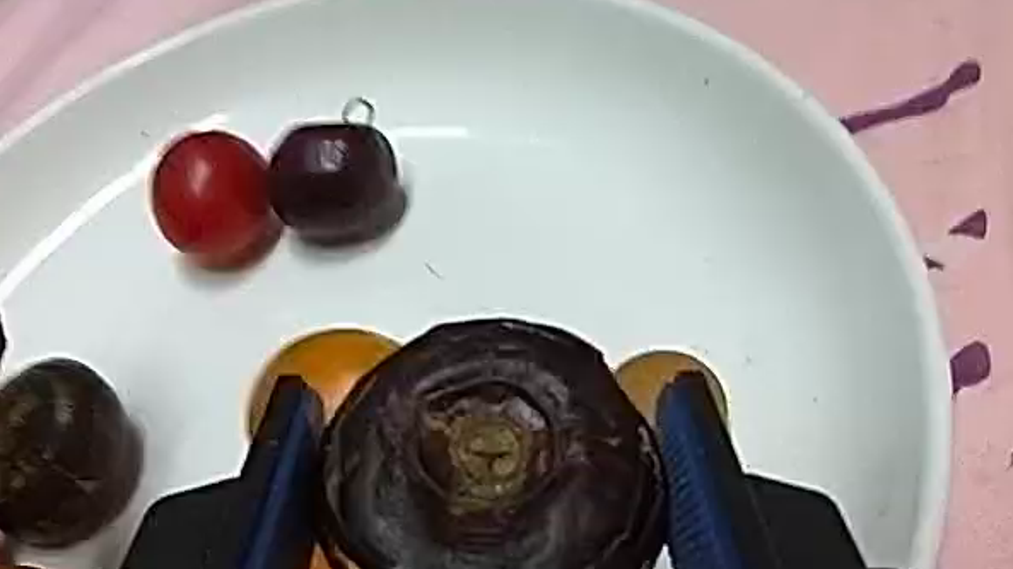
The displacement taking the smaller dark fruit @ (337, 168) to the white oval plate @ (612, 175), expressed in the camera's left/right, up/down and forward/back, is 63 millimetres right, 2 millimetres down and 0 millimetres forward.
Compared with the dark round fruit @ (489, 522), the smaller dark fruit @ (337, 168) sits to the left in the photo.
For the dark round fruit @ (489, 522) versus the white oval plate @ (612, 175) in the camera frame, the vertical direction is down.
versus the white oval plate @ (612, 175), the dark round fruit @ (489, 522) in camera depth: closer
